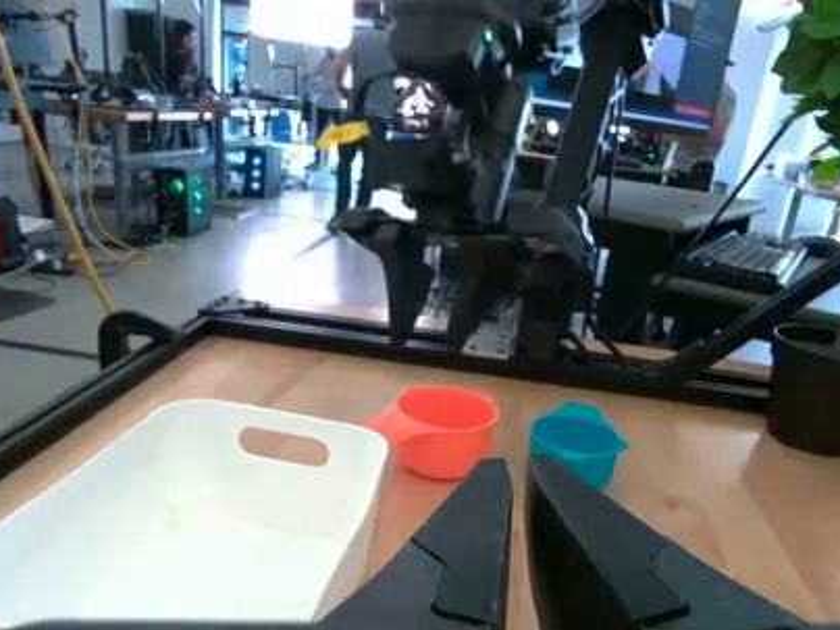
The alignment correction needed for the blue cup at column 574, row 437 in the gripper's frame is 8.5 cm to the right and 17.0 cm down.
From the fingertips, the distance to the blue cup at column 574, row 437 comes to 43.6 cm.
